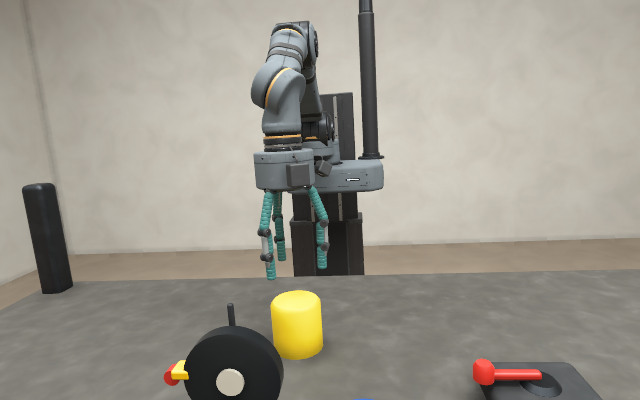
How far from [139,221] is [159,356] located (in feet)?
12.311

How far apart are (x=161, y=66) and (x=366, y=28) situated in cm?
312.5

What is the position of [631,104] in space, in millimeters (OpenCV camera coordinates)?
(2739, -840, 3475)

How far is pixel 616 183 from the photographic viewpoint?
142.14 inches

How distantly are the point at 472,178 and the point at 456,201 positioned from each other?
10.21 inches

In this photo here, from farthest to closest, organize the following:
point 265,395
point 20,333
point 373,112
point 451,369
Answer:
point 373,112, point 20,333, point 451,369, point 265,395

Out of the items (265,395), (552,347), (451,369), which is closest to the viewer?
(265,395)

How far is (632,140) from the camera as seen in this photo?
3.529 metres

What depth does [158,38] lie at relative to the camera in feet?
12.287

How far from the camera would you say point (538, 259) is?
329.0cm

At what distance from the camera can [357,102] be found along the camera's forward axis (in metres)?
3.687

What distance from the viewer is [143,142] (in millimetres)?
3951

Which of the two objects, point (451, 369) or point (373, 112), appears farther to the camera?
point (373, 112)

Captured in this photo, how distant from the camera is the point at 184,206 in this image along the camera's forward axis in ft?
13.249

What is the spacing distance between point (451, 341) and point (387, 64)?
327.5cm

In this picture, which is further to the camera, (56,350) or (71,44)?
(71,44)

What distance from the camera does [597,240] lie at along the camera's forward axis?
12.063 feet

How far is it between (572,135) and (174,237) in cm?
395.3

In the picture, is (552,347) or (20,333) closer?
(552,347)

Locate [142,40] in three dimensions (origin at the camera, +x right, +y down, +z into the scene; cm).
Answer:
(-169.0, -151.8, 376.3)

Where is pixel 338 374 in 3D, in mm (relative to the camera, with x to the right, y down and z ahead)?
(30, 279, 633)

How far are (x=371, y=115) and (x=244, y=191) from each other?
9.215 ft

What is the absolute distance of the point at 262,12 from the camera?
3.615 metres
